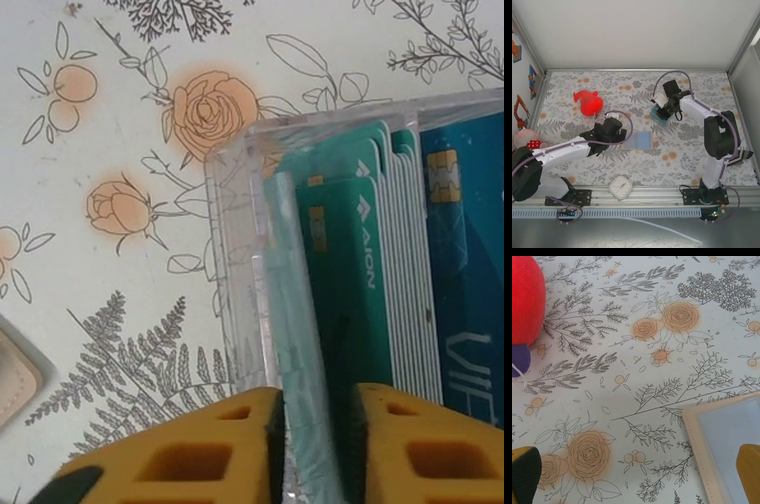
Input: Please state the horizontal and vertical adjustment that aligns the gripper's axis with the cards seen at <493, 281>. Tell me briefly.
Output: That's 0.03m right and 0.02m up.
